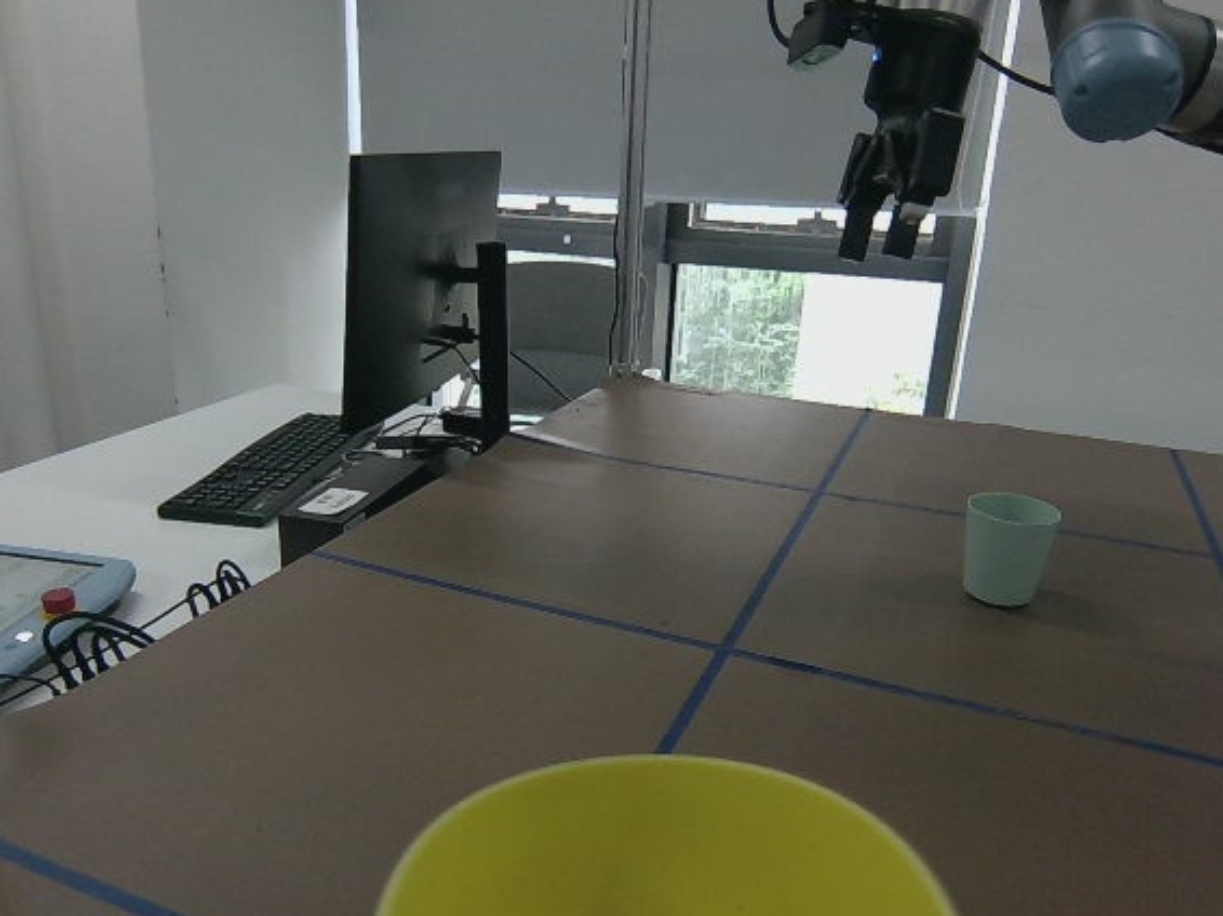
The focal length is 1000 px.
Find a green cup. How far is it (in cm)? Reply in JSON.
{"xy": [1008, 539], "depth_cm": 85.7}
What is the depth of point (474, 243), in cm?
143.9
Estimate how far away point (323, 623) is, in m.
0.80
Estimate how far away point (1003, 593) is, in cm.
87.8
